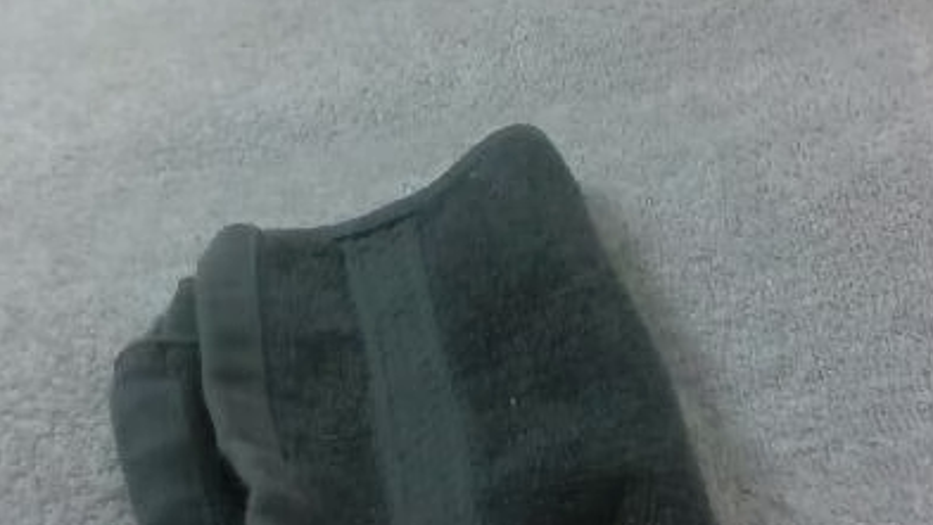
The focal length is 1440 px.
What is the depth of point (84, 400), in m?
0.432
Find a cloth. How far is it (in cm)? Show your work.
Pixel: (400, 419)
Edge pixels: (129, 484), (647, 335)
Size in the image = sqrt((647 - 129)**2 + (484 - 335)**2) = 539 px
Actual size ~ 13.2 cm
Distance from the camera = focal length * actual size / size in the image = 1440 * 13.2 / 539 = 35.3 cm
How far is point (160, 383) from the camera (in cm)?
37.5
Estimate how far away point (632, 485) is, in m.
0.338
